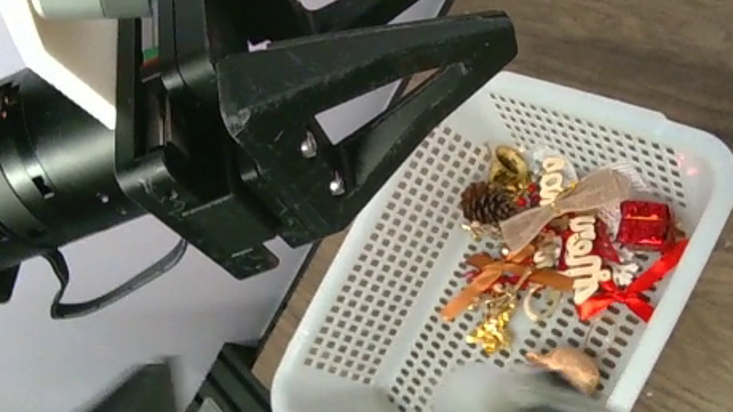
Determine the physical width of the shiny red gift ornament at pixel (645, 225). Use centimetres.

3.9

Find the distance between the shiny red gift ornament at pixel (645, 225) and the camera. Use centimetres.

46.1

